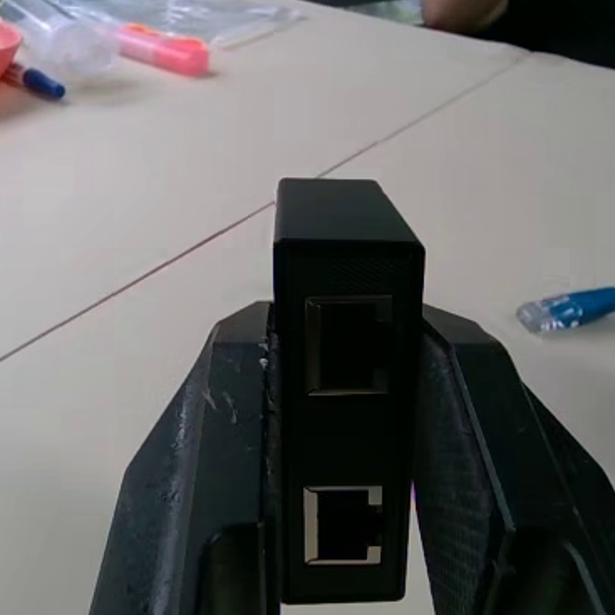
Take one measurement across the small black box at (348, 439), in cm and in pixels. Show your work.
Real size ≈ 6.4 cm
Edge pixels: (348, 181), (348, 602)
Apparent size = 602 − 181 = 421 px
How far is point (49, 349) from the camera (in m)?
0.23
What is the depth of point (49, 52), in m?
0.46
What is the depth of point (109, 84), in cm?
46.8
